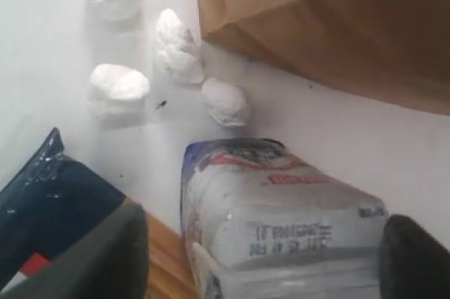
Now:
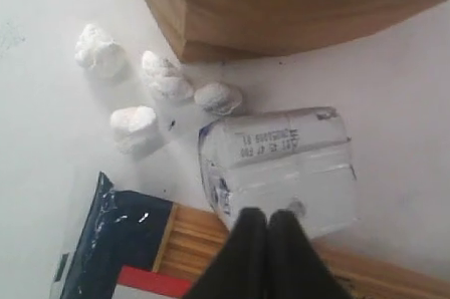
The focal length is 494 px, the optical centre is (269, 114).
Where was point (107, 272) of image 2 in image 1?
[13, 255]
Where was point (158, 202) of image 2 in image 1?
[108, 188]
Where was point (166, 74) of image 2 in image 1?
[181, 48]
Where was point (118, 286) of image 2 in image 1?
[18, 274]
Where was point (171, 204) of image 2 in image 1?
[123, 197]
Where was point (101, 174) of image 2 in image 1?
[55, 130]
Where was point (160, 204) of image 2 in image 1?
[109, 192]
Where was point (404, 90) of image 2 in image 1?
[426, 173]
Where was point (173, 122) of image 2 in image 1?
[164, 102]
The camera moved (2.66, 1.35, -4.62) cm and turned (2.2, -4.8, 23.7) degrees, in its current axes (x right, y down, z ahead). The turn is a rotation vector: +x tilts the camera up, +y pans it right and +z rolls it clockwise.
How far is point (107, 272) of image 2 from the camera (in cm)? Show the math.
In image 1: (13, 255)
Lens distortion: small
Without the rotation = (13, 255) rotated by (-2.2, 4.8, -23.7) degrees = (138, 352)
Shift in y = 352 - 272 = 80 px
Pixels from centre = 352 - 114 = 238 px
Depth = (focal length * move down - pixels from centre * move ahead) / shift = (494 * 1.35 - 238 * (-4.62)) / 80 = (666.9 - (-1099.56)) / 80 = 1766.46 / 80 = 22.1 cm
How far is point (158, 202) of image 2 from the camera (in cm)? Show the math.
In image 1: (108, 188)
Lens distortion: small
Without the rotation = (108, 188) rotated by (-2.2, 4.8, -23.7) degrees = (197, 255)
Shift in y = 255 - 202 = 53 px
Pixels from centre = 255 - 114 = 141 px
Depth = (focal length * move down - pixels from centre * move ahead) / shift = (494 * 1.35 - 141 * (-4.62)) / 53 = (666.9 - (-651.42)) / 53 = 1318.32 / 53 = 24.9 cm
